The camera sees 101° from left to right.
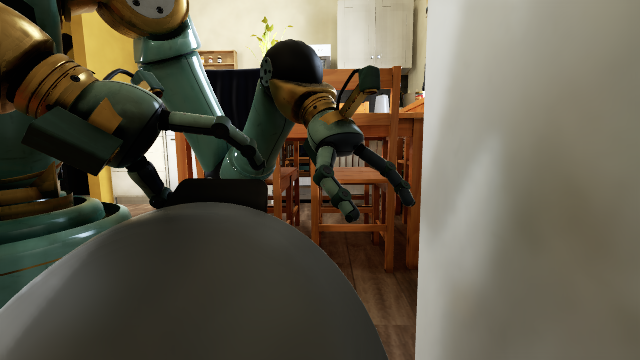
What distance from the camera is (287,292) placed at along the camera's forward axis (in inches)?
5.00

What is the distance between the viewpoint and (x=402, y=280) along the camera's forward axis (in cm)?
118.1

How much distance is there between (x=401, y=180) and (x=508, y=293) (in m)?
0.13

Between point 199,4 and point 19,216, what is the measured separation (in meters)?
3.71

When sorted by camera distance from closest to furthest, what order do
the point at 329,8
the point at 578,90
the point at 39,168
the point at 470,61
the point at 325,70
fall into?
1. the point at 578,90
2. the point at 470,61
3. the point at 39,168
4. the point at 325,70
5. the point at 329,8

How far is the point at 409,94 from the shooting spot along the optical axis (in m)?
2.05

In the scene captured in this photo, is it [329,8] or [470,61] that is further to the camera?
[329,8]

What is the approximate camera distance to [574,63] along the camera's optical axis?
0.16m

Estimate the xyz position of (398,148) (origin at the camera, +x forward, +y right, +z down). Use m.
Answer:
(2.232, 0.657, -0.264)

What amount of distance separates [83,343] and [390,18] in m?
3.37

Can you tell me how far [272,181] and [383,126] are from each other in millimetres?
566

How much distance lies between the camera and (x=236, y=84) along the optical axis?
1.11 meters

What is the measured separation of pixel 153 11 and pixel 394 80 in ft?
3.12

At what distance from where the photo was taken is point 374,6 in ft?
9.26

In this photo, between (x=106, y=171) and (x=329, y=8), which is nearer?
(x=106, y=171)

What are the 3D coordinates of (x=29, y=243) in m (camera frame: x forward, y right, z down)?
(0.275, -0.300, 0.066)

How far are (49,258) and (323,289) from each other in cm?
32.9

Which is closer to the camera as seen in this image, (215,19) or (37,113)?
(37,113)

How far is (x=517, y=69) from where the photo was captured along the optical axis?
21.1 centimetres

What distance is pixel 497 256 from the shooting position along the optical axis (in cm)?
23.7

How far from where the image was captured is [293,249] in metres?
0.15

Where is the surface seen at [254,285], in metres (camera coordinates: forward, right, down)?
(0.129, -0.032, 0.051)

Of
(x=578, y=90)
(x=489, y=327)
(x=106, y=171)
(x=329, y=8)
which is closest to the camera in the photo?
(x=578, y=90)
